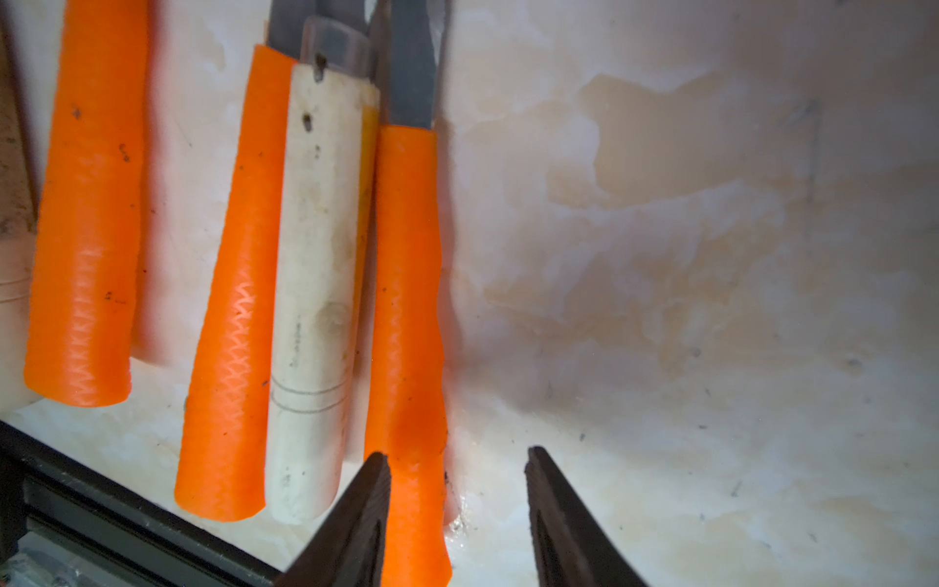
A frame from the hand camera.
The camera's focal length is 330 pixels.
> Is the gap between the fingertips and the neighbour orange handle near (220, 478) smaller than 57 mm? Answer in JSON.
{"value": false}
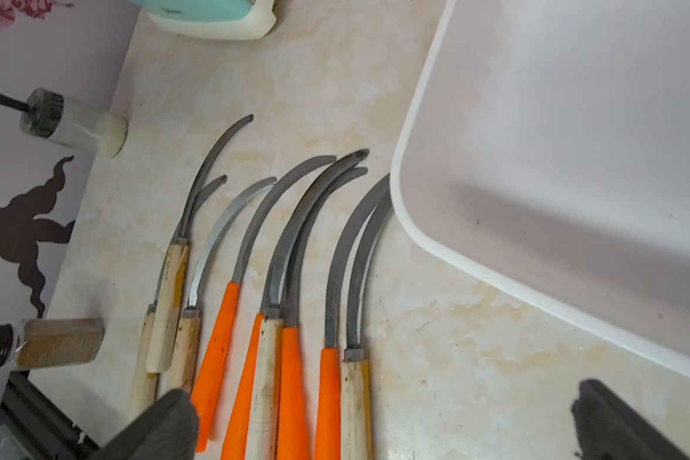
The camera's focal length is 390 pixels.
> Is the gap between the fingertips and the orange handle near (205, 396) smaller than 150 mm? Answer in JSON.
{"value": false}
